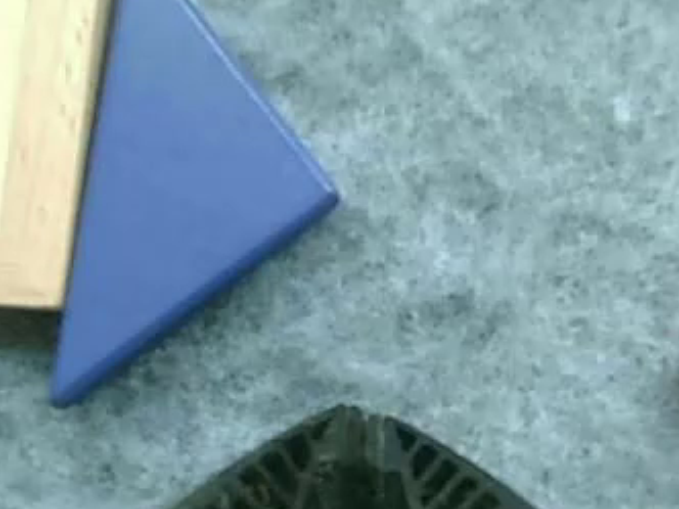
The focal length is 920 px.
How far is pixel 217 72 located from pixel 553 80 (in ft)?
0.161

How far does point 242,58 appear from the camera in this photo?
0.140 metres

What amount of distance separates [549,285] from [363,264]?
1.08 inches

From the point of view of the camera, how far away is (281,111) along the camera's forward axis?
13.8cm

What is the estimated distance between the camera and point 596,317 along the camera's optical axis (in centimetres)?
13.1

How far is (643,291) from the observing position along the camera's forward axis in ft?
0.430

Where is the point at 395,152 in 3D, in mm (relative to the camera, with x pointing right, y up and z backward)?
(8, 15, -136)

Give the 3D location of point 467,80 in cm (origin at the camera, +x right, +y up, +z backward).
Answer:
(1.9, 2.6, -13.7)

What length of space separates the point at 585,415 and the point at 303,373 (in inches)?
1.61

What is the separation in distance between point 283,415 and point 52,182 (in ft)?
0.148

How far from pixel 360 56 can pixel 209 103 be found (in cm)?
2.4

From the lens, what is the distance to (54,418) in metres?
0.135

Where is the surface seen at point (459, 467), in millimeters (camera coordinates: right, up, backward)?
(14, -26, -110)

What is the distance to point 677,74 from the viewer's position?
0.135 meters

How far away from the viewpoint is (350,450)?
0.115m

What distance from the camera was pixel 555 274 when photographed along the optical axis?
13.2 cm

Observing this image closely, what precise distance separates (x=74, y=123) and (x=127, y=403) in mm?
40

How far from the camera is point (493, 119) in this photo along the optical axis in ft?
0.446
